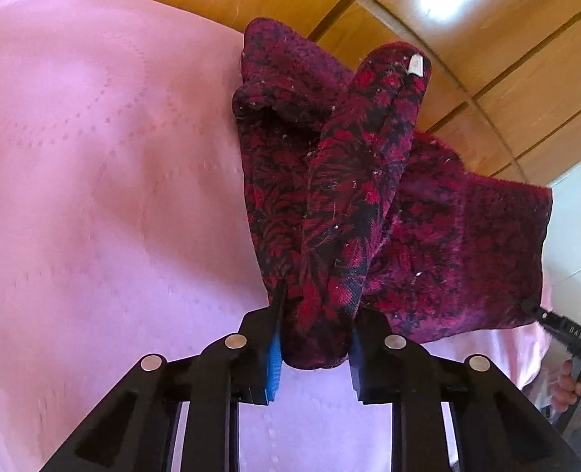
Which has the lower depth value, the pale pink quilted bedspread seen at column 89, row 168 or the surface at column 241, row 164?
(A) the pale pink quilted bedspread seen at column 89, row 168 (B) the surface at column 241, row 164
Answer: A
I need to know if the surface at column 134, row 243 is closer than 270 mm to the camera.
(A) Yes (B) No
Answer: A
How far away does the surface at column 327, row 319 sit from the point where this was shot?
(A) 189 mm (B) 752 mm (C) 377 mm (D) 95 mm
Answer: D
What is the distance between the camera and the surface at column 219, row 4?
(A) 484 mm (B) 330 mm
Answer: B
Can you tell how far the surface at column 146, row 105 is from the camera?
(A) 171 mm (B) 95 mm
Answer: A
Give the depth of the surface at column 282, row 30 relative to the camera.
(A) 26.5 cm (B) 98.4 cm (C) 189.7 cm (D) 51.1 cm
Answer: A
